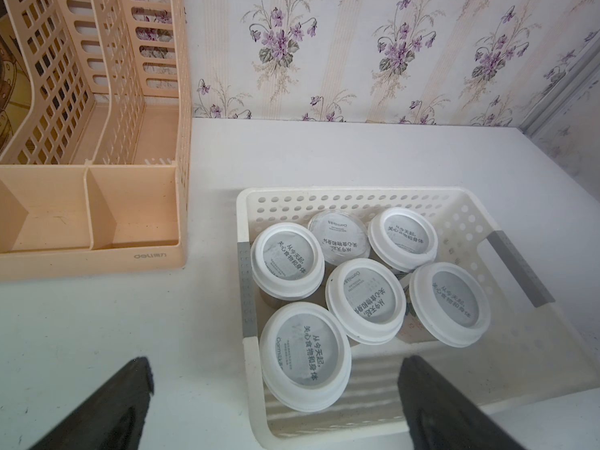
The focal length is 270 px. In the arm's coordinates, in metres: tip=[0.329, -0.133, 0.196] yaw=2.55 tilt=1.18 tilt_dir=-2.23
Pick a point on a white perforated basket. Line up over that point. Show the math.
White perforated basket: pixel (355, 192)
Going straight down, the gripper lands at: (252, 411)
Error right in the image ≈ 0.110 m
Error up in the image ≈ 0.203 m
Image right, in the arm's axes = (cos(yaw), sin(yaw)) = (cos(2.55), sin(2.55)) = (-0.830, 0.558)
Image up, in the arm's axes = (-sin(yaw), cos(yaw)) = (-0.558, -0.830)
Move = error right × image right + error up × image up = 0.110 × (-0.830, 0.558) + 0.203 × (-0.558, -0.830) = (-0.205, -0.107) m
Goal = tip + move = (0.329, -0.133) + (-0.205, -0.107) = (0.124, -0.240) m
Length of the move = √((-0.205)² + (-0.107)²) = 0.231 m
Lined up before the move (within 0.02 m)? 0.231 ≥ 0.02, so no
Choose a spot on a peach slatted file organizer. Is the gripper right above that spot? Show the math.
Peach slatted file organizer: pixel (62, 153)
Going straight down, the gripper lands at: (252, 411)
Error right in the image ≈ -0.266 m
Error up in the image ≈ 0.273 m
Image right, in the arm's axes = (cos(yaw), sin(yaw)) = (cos(2.55), sin(2.55)) = (-0.830, 0.558)
Image up, in the arm's axes = (-sin(yaw), cos(yaw)) = (-0.558, -0.830)
Move = error right × image right + error up × image up = -0.266 × (-0.830, 0.558) + 0.273 × (-0.558, -0.830) = (0.068, -0.375) m
Goal = tip + move = (0.329, -0.133) + (0.068, -0.375) = (0.397, -0.508) m
Length of the move = √(0.068² + (-0.375)²) = 0.381 m
Lined up (within 0.02 m)? 0.381 ≥ 0.02, so no
